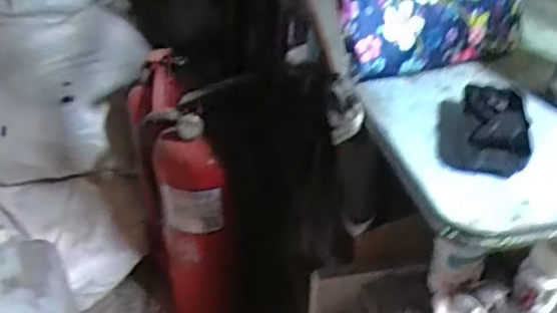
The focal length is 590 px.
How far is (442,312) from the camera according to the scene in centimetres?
57.7

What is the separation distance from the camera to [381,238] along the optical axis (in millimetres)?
594

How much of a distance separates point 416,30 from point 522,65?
0.528 feet

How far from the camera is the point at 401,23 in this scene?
55.3cm

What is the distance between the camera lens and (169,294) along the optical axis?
1.11m

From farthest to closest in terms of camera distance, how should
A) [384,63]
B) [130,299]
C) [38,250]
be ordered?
[130,299] > [38,250] > [384,63]

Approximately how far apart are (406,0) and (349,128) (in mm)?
134

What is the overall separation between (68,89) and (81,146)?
0.12 meters

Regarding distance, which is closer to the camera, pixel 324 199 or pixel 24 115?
pixel 324 199

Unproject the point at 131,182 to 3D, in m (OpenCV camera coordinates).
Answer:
(-0.259, 0.045, 1.046)

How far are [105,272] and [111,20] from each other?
0.42 meters

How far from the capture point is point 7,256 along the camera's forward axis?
2.396 ft

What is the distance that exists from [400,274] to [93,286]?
60.5 centimetres

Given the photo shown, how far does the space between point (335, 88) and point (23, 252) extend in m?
0.48

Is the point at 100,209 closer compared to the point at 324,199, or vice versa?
the point at 324,199

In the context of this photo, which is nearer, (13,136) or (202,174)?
(202,174)

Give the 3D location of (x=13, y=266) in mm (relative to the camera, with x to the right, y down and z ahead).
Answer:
(-328, 136, 732)

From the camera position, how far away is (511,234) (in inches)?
16.25

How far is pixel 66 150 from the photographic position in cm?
100.9

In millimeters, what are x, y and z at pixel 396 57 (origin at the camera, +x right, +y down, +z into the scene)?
(110, -92, 554)

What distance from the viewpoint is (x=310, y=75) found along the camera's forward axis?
21.38 inches

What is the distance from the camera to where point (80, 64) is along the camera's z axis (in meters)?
0.98

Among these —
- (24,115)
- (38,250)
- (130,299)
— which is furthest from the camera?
(130,299)
